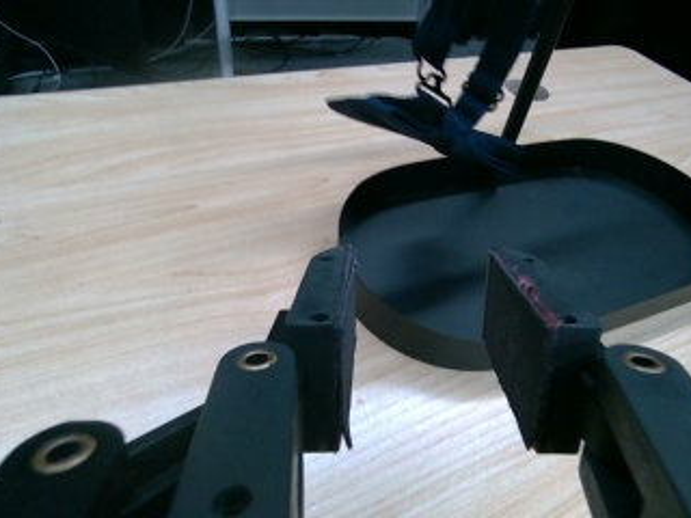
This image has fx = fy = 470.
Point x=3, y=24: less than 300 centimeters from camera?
yes
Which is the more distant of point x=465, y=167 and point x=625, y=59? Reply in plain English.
In this photo, of point x=465, y=167 and point x=625, y=59, the more distant one is point x=625, y=59.
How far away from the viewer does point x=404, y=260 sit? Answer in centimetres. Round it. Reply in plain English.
The estimated depth of point x=404, y=260 from the camera is 30 centimeters.
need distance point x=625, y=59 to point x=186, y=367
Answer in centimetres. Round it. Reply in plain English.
Point x=186, y=367 lies at a distance from point x=625, y=59 of about 66 centimeters.
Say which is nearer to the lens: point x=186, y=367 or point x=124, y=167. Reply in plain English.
Looking at point x=186, y=367 and point x=124, y=167, what sits nearer the lens is point x=186, y=367.
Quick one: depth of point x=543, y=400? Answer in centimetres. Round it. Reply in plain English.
Point x=543, y=400 has a depth from the camera of 7 centimeters.
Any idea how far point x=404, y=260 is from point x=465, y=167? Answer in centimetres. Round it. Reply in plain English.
The real-world distance between point x=404, y=260 and point x=465, y=167 is approximately 10 centimeters.
